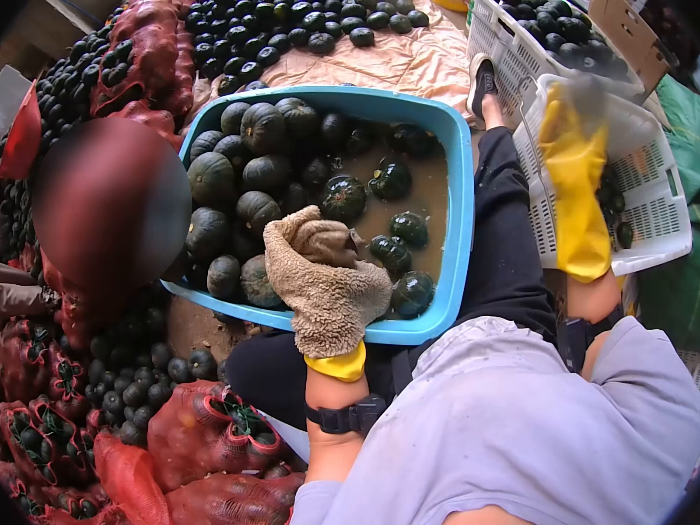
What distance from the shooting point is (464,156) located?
0.417 meters

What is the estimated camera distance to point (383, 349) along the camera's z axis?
0.427 m

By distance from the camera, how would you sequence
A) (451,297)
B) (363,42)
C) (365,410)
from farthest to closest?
1. (363,42)
2. (451,297)
3. (365,410)

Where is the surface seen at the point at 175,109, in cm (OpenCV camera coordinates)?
(-65.3, -57.0, 73.0)

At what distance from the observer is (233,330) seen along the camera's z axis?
2.494 ft

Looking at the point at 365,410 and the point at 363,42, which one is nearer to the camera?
the point at 365,410

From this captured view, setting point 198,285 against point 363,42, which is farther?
point 363,42

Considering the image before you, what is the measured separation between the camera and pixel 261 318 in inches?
16.93

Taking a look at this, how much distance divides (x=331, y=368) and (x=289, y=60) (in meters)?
1.051

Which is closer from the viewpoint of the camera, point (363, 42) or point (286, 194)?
point (286, 194)

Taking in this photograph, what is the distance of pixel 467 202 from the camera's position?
409 mm

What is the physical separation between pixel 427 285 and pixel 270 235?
281 millimetres

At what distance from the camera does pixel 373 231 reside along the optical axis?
0.516 meters

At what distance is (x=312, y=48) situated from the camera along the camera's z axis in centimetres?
76.8

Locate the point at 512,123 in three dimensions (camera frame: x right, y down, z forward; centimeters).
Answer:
(53.3, -45.0, 67.5)

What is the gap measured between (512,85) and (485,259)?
58.9 centimetres

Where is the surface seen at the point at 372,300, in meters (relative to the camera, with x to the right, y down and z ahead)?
(0.039, 0.065, 0.463)

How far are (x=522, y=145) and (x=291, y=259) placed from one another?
66.1 cm

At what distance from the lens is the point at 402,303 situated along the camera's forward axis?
1.543 feet

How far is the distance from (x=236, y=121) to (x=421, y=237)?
439 mm

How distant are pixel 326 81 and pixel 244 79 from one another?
0.323 m

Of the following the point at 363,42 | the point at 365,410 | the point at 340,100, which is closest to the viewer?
the point at 365,410

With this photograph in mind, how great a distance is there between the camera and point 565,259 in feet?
0.884
